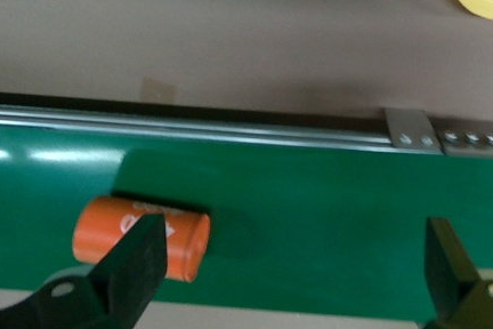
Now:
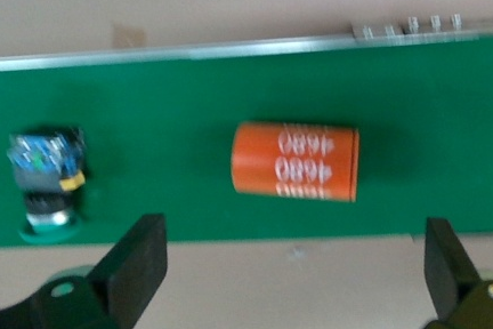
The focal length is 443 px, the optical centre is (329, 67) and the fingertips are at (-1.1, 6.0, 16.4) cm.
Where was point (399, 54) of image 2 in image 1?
[433, 162]
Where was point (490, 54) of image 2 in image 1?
out of view
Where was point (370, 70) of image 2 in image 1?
[402, 173]
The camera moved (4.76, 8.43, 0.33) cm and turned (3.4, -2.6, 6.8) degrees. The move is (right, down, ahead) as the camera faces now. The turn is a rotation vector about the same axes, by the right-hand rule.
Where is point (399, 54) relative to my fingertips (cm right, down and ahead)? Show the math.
In image 1: (433, 162)
Lens distortion: small
With the camera's turn undone = (433, 162) rotated by (-3.4, 2.6, -6.8) degrees = (468, 177)
Disparity in y = 177 - 54 = 123 px
Pixels from centre = 177 - 67 = 110 px
Depth = (focal length * move down - pixels from centre * move ahead) / disparity = (443 * 8.43 - 110 * 0.33) / 123 = (3734.49 - 36.3) / 123 = 3698.19 / 123 = 30.1 cm
Right of the camera = (x - centre x) * depth / focal length = (399 - 329) * 30.1 / 443 = 4.8 cm
Down from the camera = (y - centre y) * depth / focal length = (54 - 67) * 30.1 / 443 = -0.9 cm
Offset = (right, down, depth) - fingertips = (4.8, -0.9, 30.1) - (-1.1, 6.0, 16.4) = (5.9, -6.9, 13.7) cm
If I closed now, would that point be between the fingertips? no
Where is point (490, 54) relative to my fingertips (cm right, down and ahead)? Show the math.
In image 1: out of view, so can't triangulate
Depth ≈ 29.4 cm
Right of the camera = (x - centre x) * depth / focal length = (490 - 329) * 29.4 / 443 = 10.7 cm
Down from the camera = (y - centre y) * depth / focal length = (54 - 67) * 29.4 / 443 = -0.9 cm
Offset = (right, down, depth) - fingertips = (10.7, -0.9, 29.4) - (-1.1, 6.0, 16.4) = (11.8, -6.9, 13.0) cm
If I closed now, would that point be between the fingertips? no
